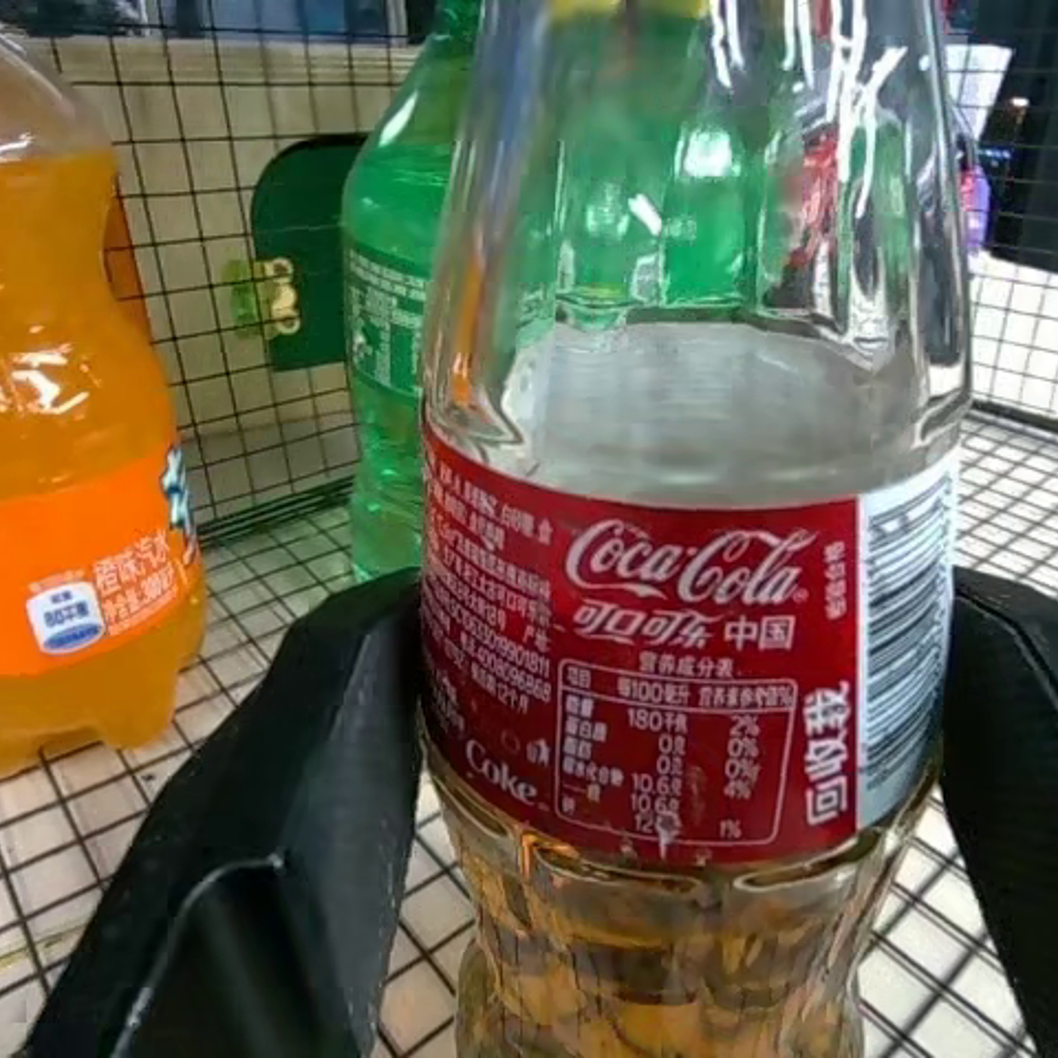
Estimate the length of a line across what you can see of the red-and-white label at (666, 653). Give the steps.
Physical size ~ 4.6 cm
Endpoints: (427, 640), (942, 670)
Size in the image = sqrt((942 - 427)**2 + (670 - 640)**2) = 516 px
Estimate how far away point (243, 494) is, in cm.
27.2
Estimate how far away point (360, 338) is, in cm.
18.7
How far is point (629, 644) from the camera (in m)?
0.07
